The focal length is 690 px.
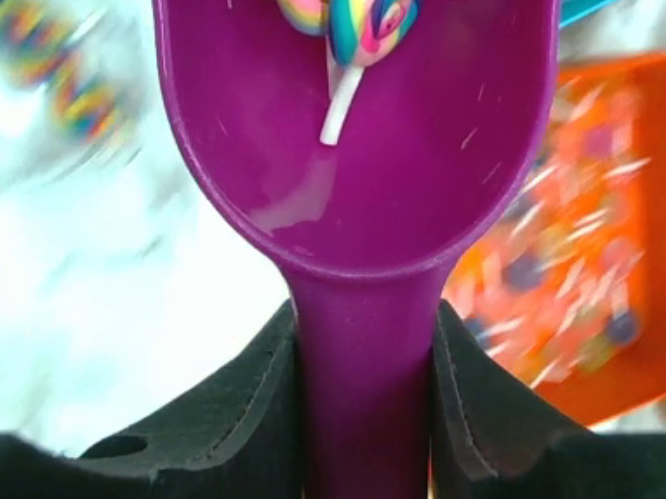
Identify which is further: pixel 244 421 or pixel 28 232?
pixel 28 232

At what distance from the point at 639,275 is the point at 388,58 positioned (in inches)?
13.43

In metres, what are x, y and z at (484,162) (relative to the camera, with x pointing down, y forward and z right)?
(-0.013, 0.103, 0.023)

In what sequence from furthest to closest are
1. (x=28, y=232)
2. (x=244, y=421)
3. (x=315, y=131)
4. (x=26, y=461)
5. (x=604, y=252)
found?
1. (x=604, y=252)
2. (x=28, y=232)
3. (x=315, y=131)
4. (x=244, y=421)
5. (x=26, y=461)

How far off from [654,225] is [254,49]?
0.34 metres

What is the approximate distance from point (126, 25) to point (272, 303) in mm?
144

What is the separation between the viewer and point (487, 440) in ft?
0.25

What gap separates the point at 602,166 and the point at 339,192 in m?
0.31

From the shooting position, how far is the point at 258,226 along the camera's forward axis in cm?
10.3

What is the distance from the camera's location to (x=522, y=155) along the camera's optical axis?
0.327 ft

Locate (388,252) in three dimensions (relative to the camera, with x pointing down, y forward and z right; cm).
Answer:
(0.0, 10.3, 0.9)

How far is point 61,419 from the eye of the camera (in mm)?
327

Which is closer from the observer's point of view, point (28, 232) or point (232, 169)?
point (232, 169)

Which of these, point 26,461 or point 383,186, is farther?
point 383,186

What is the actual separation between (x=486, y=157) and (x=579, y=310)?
31.4 cm

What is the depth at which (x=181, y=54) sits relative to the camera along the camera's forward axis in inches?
3.90

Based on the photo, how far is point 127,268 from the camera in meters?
0.32

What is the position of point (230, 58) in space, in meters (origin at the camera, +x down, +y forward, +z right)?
(-0.029, 0.103, -0.015)

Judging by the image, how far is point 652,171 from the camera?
1.220ft

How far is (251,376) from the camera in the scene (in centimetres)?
10.4

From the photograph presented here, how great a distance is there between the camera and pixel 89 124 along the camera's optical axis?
11.85 inches

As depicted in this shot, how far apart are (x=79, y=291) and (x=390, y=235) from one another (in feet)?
0.81

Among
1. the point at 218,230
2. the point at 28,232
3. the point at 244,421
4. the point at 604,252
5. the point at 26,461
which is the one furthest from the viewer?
the point at 604,252
